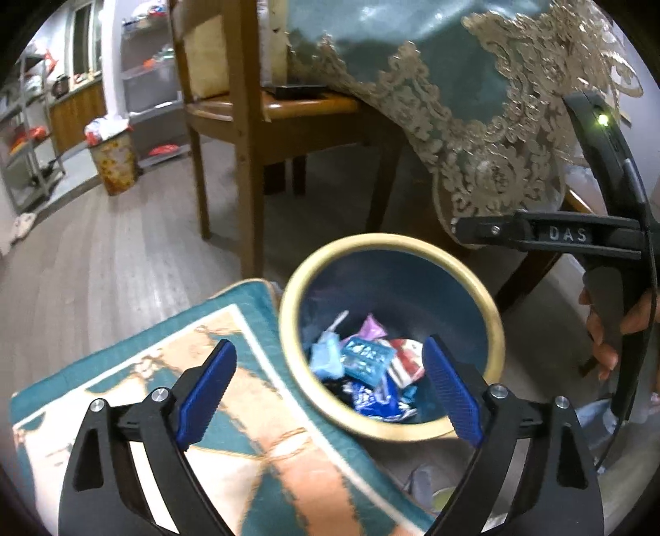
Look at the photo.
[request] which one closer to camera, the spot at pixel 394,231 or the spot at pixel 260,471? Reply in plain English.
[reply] Of the spot at pixel 394,231 and the spot at pixel 260,471, the camera is closer to the spot at pixel 260,471.
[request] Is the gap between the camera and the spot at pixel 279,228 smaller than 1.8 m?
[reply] Yes
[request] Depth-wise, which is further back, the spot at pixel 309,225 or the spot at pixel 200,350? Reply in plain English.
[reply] Between the spot at pixel 200,350 and the spot at pixel 309,225, the one that lies farther from the camera is the spot at pixel 309,225.
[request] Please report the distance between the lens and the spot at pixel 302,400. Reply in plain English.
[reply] The camera is separated from the spot at pixel 302,400 by 0.217 m.
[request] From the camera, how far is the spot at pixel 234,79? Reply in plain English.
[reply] The camera is separated from the spot at pixel 234,79 by 0.227 m.
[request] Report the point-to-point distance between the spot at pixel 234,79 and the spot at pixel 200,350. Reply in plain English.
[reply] The real-world distance between the spot at pixel 234,79 and the spot at pixel 200,350 is approximately 0.320 m.
